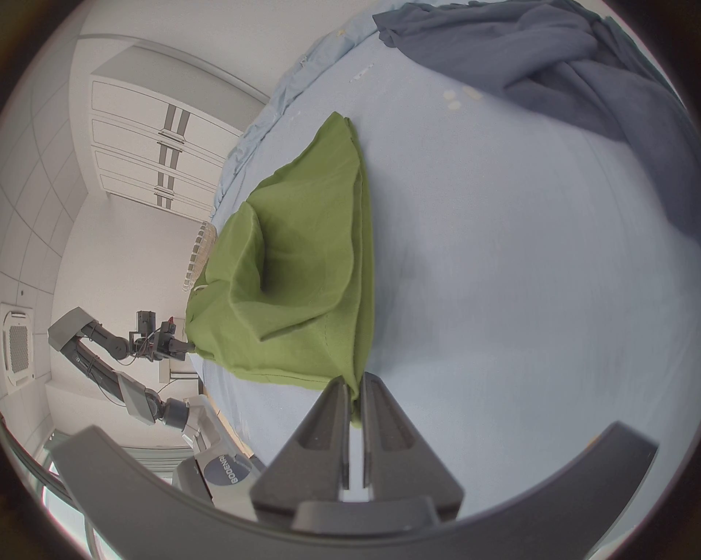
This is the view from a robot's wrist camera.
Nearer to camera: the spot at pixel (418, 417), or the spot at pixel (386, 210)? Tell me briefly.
the spot at pixel (418, 417)

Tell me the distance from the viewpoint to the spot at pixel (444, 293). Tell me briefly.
About 87 mm.

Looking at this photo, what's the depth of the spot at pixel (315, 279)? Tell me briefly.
Depth: 137 mm.

